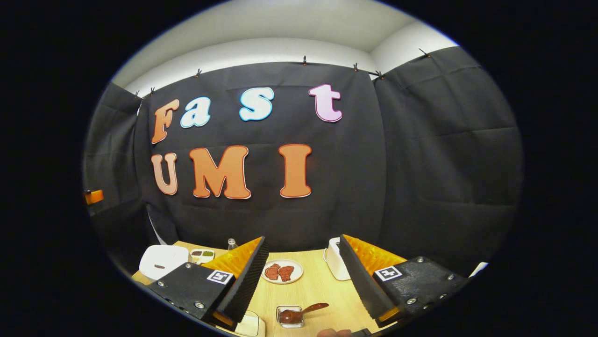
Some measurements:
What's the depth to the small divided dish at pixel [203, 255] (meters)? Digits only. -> 0.571
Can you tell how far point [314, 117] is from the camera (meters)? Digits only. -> 0.733
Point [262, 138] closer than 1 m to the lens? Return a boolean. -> True
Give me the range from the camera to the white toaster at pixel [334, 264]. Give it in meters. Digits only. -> 0.485
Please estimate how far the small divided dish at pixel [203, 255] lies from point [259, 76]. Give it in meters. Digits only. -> 1.211
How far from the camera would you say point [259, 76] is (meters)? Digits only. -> 0.681
